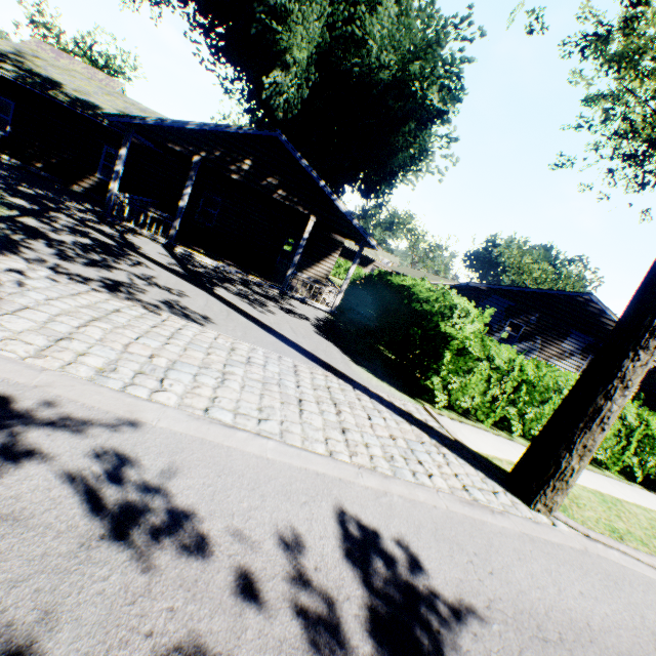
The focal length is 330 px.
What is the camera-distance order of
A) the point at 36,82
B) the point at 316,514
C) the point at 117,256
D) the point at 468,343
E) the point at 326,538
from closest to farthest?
the point at 326,538, the point at 316,514, the point at 468,343, the point at 117,256, the point at 36,82

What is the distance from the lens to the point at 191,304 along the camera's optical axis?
8.09 m

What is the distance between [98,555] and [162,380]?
2448mm

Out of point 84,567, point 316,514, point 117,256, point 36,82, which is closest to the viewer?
point 84,567

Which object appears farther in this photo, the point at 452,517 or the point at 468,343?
the point at 468,343

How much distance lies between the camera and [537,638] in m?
3.26

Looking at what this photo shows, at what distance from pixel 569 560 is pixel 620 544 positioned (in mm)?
1976

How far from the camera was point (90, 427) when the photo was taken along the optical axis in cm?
327

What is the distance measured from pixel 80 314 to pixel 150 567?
14.1ft

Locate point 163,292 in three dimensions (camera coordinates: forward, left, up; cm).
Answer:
(805, 404, 87)

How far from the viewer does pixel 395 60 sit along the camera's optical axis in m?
19.0

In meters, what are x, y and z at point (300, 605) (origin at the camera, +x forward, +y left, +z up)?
(2.57, 0.21, -2.17)

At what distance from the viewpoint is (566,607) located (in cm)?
384

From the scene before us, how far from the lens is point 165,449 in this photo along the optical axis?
3438 millimetres

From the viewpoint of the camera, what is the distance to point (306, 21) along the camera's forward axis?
56.7 ft

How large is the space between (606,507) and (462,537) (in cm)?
544

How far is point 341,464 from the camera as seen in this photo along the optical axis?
453 centimetres

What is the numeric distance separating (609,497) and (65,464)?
424 inches

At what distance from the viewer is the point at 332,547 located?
10.5ft

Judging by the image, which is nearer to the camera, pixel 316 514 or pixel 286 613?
pixel 286 613

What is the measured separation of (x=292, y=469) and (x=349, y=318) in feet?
42.2

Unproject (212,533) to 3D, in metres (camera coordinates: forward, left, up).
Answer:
(2.80, 0.99, -1.76)

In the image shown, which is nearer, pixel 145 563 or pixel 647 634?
pixel 145 563
